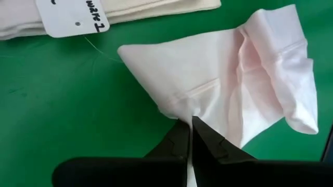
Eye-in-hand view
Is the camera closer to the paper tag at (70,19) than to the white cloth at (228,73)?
Yes.
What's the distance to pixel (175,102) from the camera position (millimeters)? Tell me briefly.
Roughly 112 millimeters.
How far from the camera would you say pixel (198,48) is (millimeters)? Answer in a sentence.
That's 147 millimeters.
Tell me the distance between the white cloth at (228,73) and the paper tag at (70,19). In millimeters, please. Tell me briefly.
Straight line: 135 millimeters.
